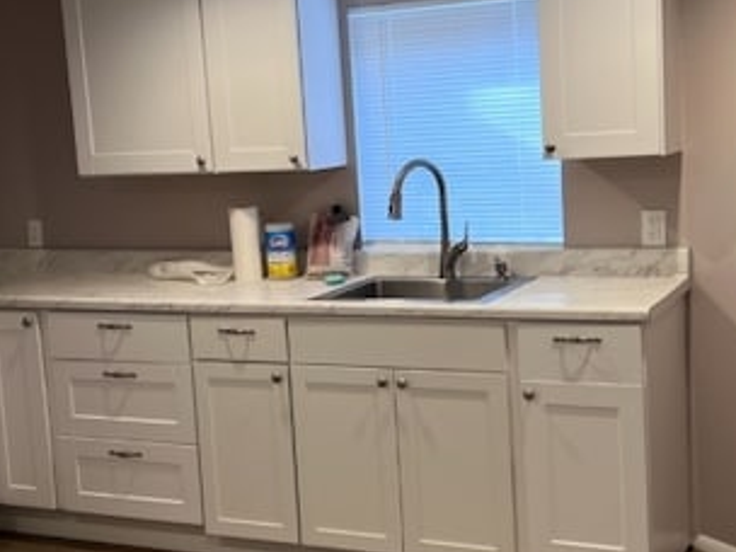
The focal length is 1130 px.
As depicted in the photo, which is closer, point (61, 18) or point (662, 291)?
point (662, 291)

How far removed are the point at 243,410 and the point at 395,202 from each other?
879mm

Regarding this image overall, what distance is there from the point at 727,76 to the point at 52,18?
2.70 m

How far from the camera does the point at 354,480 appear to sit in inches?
146

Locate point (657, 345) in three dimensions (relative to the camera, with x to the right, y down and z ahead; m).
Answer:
(0.86, 0.21, 3.35)

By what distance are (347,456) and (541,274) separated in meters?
0.94

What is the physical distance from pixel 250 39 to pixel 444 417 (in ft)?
4.91

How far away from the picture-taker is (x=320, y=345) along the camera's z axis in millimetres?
3672

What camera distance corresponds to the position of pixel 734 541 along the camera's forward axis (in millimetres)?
3710

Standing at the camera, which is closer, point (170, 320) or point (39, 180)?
point (170, 320)

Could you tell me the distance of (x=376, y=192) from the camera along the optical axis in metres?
4.28

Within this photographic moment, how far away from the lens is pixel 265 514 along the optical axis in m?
3.87

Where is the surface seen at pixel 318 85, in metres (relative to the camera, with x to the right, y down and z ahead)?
(-0.18, -0.68, 4.04)

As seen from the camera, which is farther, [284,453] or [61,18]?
[61,18]

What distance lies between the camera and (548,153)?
11.9ft

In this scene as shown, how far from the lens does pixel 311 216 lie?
437 centimetres

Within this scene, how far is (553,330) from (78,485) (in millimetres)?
1940

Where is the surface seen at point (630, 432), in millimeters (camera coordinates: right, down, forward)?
(764, 454, 3278)

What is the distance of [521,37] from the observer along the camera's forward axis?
390 cm

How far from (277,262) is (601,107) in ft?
4.64

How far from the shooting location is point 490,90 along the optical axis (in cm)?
400
